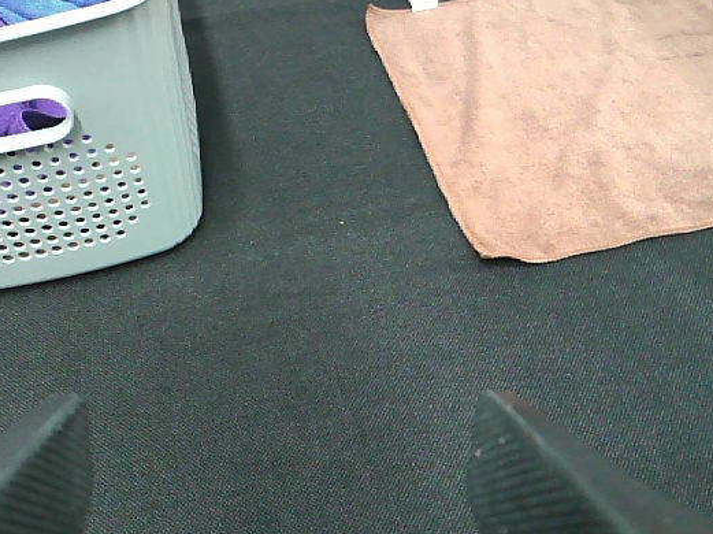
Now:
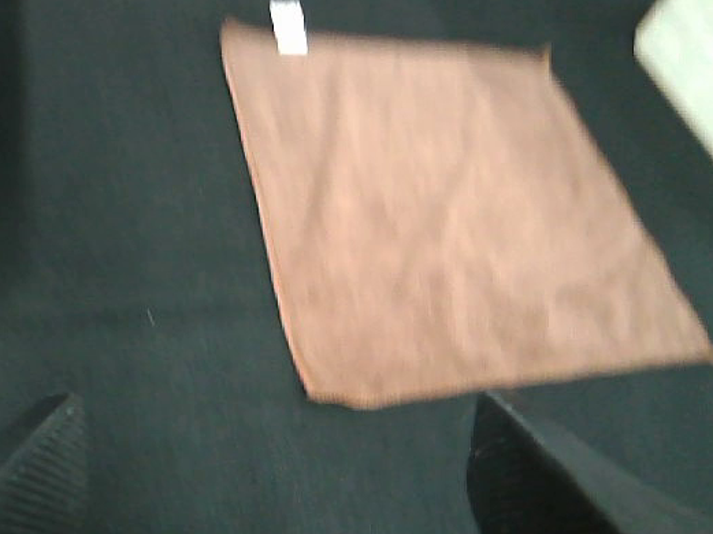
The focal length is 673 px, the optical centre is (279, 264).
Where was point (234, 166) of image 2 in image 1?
[392, 109]
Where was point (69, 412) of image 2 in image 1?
on the gripper
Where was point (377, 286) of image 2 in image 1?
[536, 174]
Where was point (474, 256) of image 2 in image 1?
[631, 136]
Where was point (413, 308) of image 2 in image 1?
[575, 185]
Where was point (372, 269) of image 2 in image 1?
[530, 162]
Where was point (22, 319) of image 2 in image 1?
[248, 236]
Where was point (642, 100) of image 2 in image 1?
out of view
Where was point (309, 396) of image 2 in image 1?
[485, 261]
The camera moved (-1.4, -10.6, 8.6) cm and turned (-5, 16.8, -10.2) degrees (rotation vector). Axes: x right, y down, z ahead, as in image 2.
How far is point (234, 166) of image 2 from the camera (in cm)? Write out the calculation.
Same point in image 1: (392, 109)
Lens distortion: small
Corrected for the turn = (392, 109) rotated by (5, -16.8, 10.2) degrees = (226, 53)
Parallax in y = 53 − 166 = -113 px
Pixels from centre = 53 − 264 = -211 px
Depth = (focal length × move down − pixels from centre × move ahead) / parallax = (673 × (-10.6) − (-211) × 8.6) / (-113) = (-7133.8 − (-1814.6)) / (-113) = -5319.2 / (-113) = 47.1 cm
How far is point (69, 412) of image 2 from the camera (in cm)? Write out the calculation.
Same point in image 1: it moves with the camera, so can't triangulate
Depth by eye ≈ 10.8 cm
